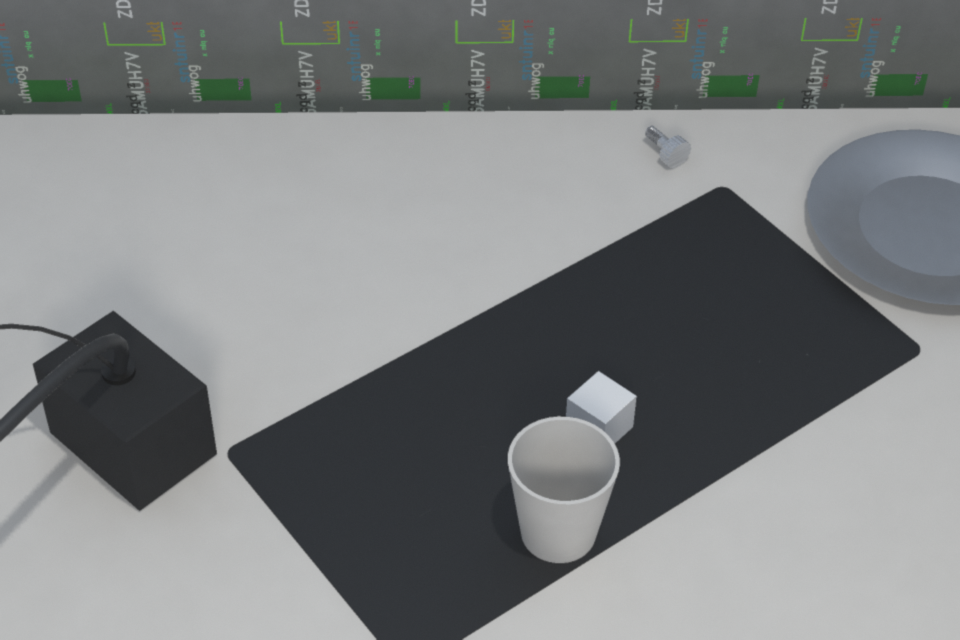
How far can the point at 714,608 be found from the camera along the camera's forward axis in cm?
134.6

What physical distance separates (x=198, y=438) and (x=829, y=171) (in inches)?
24.90

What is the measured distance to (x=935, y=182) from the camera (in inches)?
65.33

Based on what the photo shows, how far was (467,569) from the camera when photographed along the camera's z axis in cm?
136.6

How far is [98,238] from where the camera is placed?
63.19 inches

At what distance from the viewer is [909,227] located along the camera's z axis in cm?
161.9

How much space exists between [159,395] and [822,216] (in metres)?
0.617

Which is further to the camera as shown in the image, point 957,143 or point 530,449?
point 957,143

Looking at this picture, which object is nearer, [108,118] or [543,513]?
[543,513]

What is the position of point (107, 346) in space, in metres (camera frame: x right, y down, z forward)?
(-0.266, 0.019, 1.295)

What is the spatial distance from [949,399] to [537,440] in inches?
14.49

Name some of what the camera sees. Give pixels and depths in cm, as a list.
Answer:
- cube (603, 406): 142.6 cm
- cup (561, 475): 138.6 cm

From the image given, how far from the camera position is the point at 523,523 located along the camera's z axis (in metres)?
1.352

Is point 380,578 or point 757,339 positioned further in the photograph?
point 757,339

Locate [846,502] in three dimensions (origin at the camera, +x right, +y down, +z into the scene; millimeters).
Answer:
(286, 143, 1414)

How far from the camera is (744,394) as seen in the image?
4.880 feet

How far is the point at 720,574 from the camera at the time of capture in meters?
1.367

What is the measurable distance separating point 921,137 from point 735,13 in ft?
0.728
